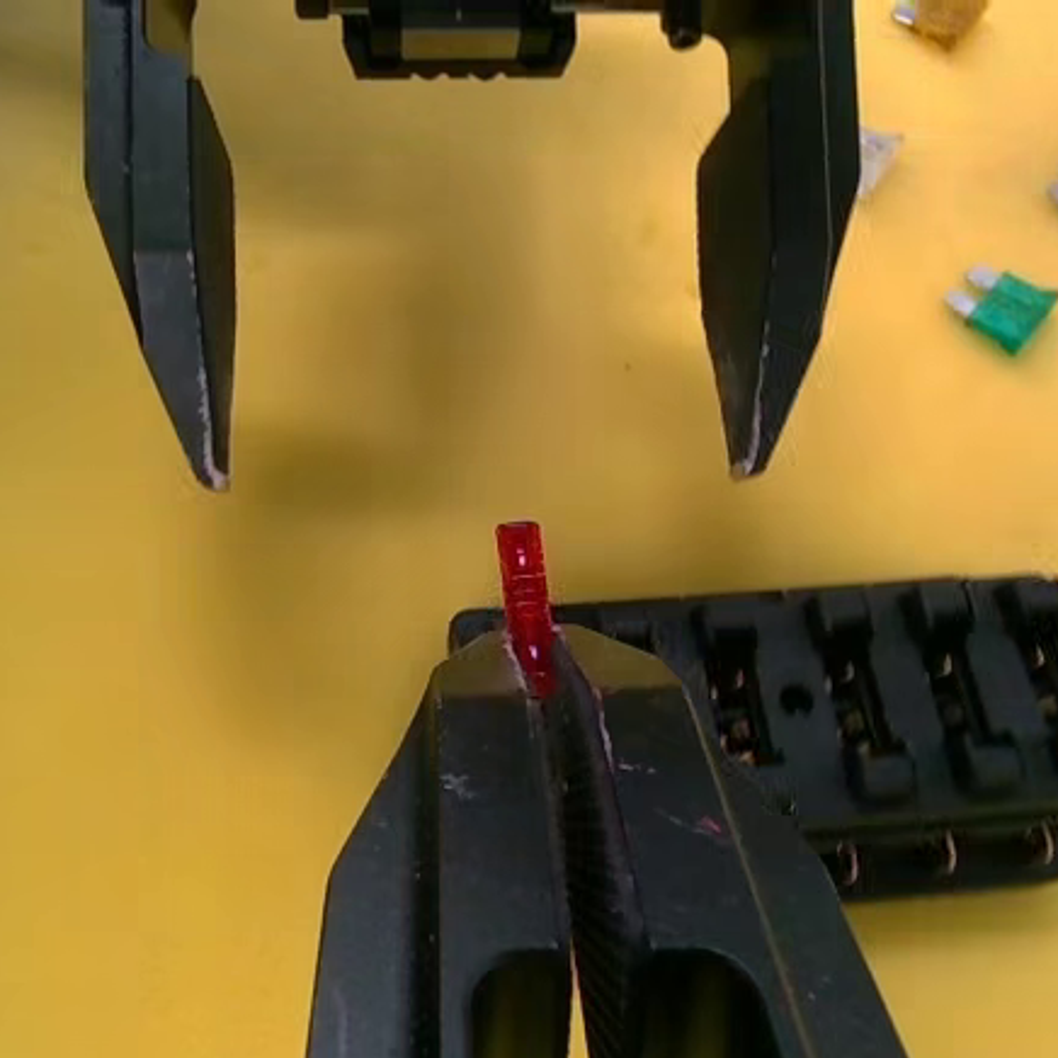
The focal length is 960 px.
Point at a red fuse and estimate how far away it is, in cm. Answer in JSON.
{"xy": [527, 605], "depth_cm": 10.0}
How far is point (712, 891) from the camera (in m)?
0.061
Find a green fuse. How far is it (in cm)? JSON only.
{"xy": [1008, 309], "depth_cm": 19.5}
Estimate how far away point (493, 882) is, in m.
0.061
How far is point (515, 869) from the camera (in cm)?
6.1
